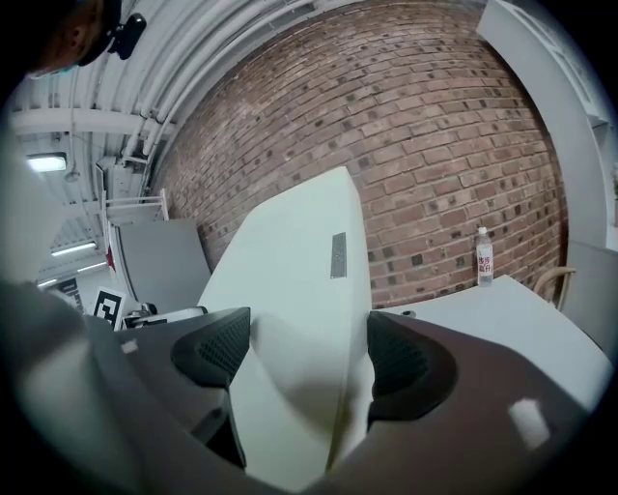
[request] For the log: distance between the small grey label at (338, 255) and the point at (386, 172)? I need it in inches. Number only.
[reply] 20.7
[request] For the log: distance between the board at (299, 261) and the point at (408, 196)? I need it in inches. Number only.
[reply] 21.1
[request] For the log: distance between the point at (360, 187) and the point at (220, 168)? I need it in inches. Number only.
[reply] 32.6
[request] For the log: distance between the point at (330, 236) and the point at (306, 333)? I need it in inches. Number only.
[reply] 2.8
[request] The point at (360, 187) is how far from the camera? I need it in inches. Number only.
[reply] 20.3
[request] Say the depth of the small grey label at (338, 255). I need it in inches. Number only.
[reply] 4.0
